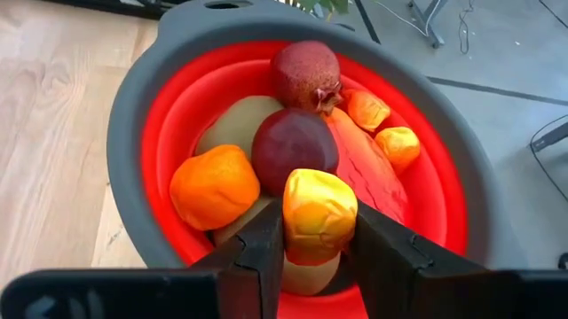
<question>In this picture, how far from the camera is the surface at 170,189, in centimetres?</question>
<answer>The surface at 170,189 sits about 13.3 centimetres away.</answer>
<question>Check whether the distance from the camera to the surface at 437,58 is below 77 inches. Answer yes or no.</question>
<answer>No.</answer>
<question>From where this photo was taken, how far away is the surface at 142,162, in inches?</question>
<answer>The surface at 142,162 sits about 4.7 inches away.</answer>
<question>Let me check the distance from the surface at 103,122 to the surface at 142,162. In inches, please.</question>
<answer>About 11.3 inches, straight-line.</answer>
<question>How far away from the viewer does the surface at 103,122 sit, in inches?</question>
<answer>Maybe 13.8 inches.</answer>
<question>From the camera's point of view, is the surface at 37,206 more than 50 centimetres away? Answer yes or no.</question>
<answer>No.</answer>
